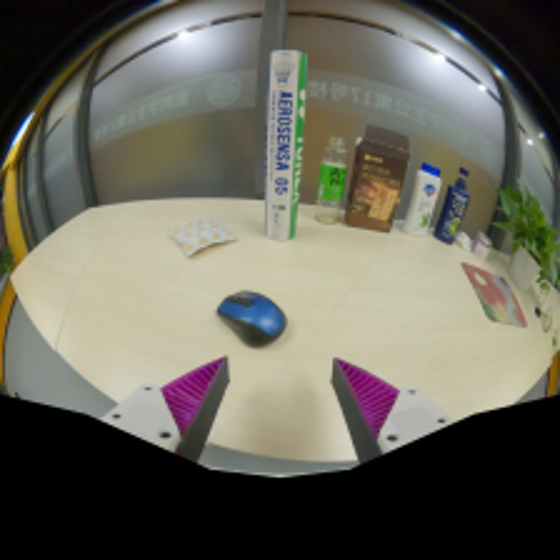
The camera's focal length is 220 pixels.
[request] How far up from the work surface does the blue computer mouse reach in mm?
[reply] 37
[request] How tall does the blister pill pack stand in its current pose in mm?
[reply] 29
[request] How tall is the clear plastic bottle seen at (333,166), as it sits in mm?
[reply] 189
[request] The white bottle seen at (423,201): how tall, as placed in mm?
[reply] 182
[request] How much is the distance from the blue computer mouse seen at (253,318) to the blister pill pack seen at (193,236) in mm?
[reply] 237
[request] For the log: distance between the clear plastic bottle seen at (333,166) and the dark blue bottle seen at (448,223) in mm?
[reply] 371
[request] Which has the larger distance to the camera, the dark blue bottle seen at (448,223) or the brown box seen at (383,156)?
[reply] dark blue bottle
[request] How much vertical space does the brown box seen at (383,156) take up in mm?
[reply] 240
